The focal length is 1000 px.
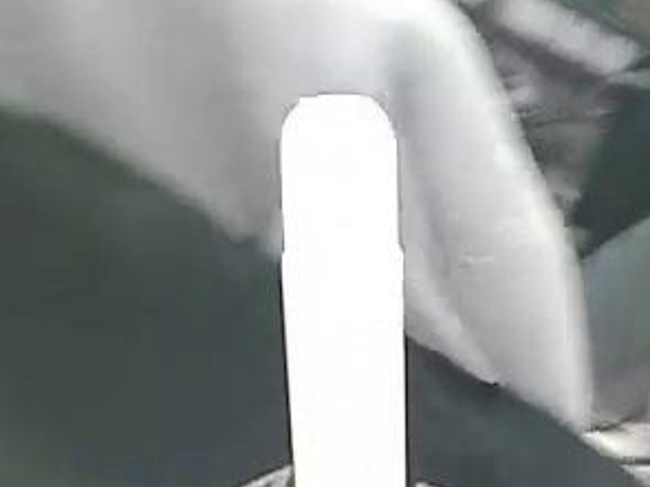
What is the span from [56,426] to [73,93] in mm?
208

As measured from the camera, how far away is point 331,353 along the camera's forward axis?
0.116 metres

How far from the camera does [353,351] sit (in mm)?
116

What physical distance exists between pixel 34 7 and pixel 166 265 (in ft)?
0.505

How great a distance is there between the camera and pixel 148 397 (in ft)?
1.628

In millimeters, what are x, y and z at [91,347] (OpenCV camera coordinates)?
(-117, 53, 513)

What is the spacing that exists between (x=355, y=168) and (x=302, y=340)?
0.83 inches

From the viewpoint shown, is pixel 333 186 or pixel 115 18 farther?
pixel 115 18

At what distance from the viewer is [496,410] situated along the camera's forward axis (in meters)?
0.520

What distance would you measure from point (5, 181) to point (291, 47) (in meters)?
0.211

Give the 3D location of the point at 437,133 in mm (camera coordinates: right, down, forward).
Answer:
(51, -50, 456)

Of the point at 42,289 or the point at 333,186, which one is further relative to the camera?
the point at 42,289

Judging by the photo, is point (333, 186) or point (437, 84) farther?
point (437, 84)

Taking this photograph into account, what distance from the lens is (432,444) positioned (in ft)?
1.634

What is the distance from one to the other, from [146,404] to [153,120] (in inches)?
6.40

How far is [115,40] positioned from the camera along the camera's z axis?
544mm

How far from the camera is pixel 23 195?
1.910 feet

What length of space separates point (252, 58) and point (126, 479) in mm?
205

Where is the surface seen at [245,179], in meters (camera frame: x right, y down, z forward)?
(-0.042, -0.034, 0.547)

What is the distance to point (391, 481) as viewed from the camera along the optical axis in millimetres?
122

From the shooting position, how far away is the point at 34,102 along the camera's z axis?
24.63 inches
